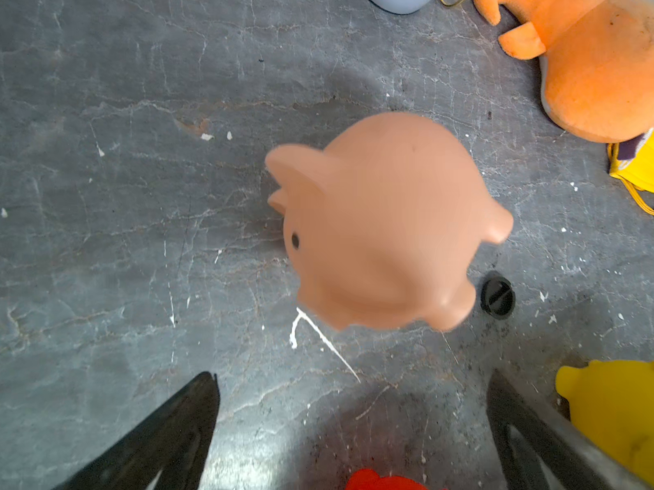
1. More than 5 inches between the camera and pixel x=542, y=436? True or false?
False.
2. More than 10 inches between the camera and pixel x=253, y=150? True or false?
False.
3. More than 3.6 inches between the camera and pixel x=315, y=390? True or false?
True.
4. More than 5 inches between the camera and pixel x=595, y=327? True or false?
True.
